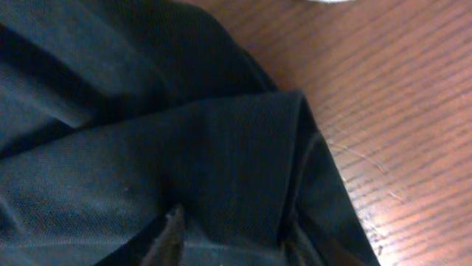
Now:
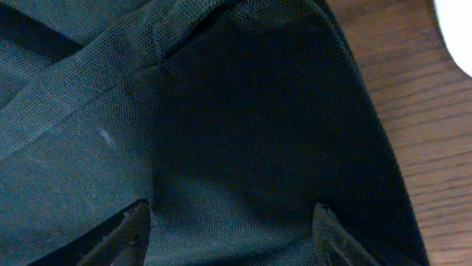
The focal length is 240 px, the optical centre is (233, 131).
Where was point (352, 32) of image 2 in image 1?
out of view
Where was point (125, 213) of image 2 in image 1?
on the gripper
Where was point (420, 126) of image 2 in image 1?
[277, 58]
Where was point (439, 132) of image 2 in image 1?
[295, 59]
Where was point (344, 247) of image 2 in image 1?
on the gripper
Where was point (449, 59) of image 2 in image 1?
out of view
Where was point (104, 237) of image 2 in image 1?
on the gripper
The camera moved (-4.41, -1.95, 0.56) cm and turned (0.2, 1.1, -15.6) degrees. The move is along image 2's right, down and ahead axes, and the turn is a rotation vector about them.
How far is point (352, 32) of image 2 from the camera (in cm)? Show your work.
Same point in image 1: out of view, so can't triangulate
Estimated depth ≈ 7.9 cm
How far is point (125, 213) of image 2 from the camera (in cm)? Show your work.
Same point in image 1: it moves with the camera, so can't triangulate
Estimated depth ≈ 7.8 cm
